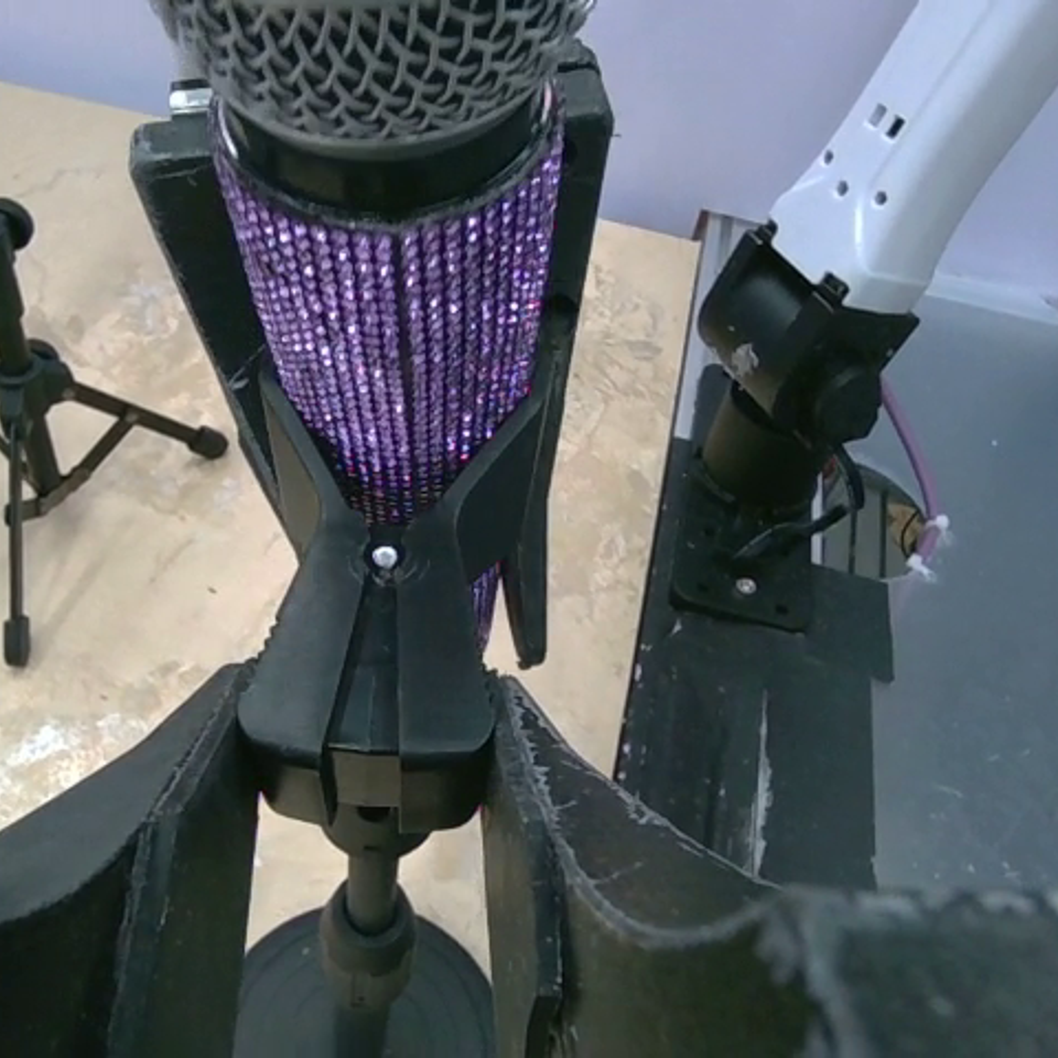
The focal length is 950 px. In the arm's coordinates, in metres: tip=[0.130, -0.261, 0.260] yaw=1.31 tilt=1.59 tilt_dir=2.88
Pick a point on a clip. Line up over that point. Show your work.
Clip: at (369, 640)
Where the gripper would land: (371, 692)
Gap right in the picture ≈ -0.001 m
Gap up in the picture ≈ -0.004 m
Picture right, in the arm's axes = (cos(yaw), sin(yaw)) = (cos(1.31), sin(1.31)) = (0.258, 0.966)
Picture up, in the arm's axes = (-sin(yaw), cos(yaw)) = (-0.966, 0.258)
Move = gap right · picture right + gap up · picture up = -0.001 · (0.258, 0.966) + (-0.004) · (-0.966, 0.258) = (0.004, -0.002) m
Goal = tip + move = (0.130, -0.261) + (0.004, -0.002) = (0.134, -0.263) m
Length of the move = √(0.004² + (-0.002)²) = 0.004 m
Lined up to begin with (within 0.02 m)? 0.004 < 0.02, so yes
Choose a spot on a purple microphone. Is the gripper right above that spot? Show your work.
Purple microphone: at (389, 331)
Where the gripper would land: (371, 692)
Gap right in the picture ≈ 0.000 m
Gap up in the picture ≈ 0.050 m
Picture right, in the arm's axes = (cos(yaw), sin(yaw)) = (cos(1.31), sin(1.31)) = (0.258, 0.966)
Picture up, in the arm's axes = (-sin(yaw), cos(yaw)) = (-0.966, 0.258)
Move = gap right · picture right + gap up · picture up = 0.000 · (0.258, 0.966) + 0.050 · (-0.966, 0.258) = (-0.048, 0.013) m
Goal = tip + move = (0.130, -0.261) + (-0.048, 0.013) = (0.082, -0.248) m
Length of the move = √((-0.048)² + 0.013²) = 0.050 m
Lined up (within 0.02 m)? 0.050 ≥ 0.02, so no
